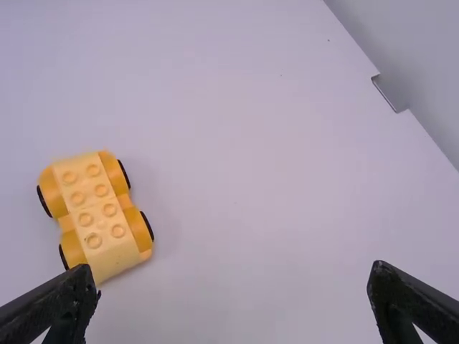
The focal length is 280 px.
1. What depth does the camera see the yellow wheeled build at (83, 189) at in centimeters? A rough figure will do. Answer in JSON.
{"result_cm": 19}
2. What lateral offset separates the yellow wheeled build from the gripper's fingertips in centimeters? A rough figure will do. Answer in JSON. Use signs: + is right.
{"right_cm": -10}
